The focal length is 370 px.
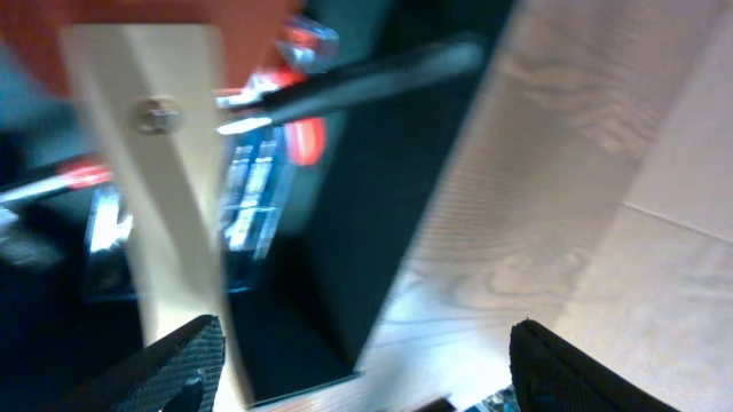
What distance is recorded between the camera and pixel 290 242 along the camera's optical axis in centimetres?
21.2

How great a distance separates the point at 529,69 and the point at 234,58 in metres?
0.272

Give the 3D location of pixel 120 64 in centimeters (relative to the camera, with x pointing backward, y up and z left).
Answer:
(-9.4, 3.6, 6.3)

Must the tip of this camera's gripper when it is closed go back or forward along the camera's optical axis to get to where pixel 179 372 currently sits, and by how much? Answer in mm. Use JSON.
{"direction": "back", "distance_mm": 21}

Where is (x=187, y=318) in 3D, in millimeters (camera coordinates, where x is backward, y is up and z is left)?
(-104, -32, 51)

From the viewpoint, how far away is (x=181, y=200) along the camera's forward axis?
101 millimetres

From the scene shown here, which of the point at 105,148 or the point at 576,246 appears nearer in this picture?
the point at 105,148

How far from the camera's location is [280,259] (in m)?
0.212

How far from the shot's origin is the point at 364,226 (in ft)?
0.587

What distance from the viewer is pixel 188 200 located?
102 millimetres

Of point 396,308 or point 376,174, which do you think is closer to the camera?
point 376,174

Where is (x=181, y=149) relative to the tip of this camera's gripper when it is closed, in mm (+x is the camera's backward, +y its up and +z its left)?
(-6, 49, 50)

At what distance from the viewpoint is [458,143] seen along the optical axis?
0.148 m

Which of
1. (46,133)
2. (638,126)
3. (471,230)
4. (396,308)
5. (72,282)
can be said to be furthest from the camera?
(638,126)

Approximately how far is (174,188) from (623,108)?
0.559 m

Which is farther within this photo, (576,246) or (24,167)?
(576,246)

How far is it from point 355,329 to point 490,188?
0.738 ft

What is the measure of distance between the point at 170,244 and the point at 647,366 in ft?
2.680

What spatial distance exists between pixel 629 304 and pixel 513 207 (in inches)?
17.88

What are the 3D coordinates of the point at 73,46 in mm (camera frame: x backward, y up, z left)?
(-91, 40, 73)

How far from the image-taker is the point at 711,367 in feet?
1.940

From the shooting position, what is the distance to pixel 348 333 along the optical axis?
176 mm

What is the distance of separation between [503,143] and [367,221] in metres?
0.203

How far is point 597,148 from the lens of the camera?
0.484 meters

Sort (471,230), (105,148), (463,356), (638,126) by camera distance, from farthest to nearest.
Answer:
1. (638,126)
2. (463,356)
3. (471,230)
4. (105,148)

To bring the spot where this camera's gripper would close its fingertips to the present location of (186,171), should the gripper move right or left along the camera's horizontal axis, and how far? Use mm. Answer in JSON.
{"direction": "left", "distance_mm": 49}

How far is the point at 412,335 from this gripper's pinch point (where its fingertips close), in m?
0.296
